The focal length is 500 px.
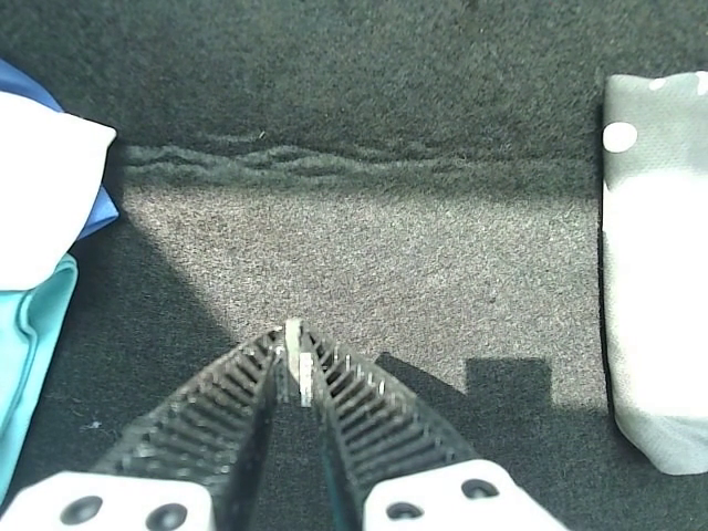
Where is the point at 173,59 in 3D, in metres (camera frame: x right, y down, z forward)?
(-0.060, -0.071, 0.180)

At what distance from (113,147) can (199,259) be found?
0.170 feet

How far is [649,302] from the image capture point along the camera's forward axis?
0.661ft

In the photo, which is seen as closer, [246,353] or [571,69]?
[246,353]

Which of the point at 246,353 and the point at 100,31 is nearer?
the point at 246,353

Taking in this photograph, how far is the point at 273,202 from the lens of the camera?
194 millimetres

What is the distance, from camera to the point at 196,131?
0.187m

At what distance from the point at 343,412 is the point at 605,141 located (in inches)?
5.89

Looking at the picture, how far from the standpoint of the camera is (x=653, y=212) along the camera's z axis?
193 mm

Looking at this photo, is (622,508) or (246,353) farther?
(622,508)

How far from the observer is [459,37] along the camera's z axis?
18.0 cm

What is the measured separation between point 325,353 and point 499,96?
0.119 metres

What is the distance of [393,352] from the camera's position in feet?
0.688

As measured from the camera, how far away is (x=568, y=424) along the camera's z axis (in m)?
0.218

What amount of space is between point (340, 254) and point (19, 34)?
139 millimetres

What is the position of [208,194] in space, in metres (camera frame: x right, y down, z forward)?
(-0.051, -0.024, 0.193)

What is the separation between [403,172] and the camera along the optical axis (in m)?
0.192
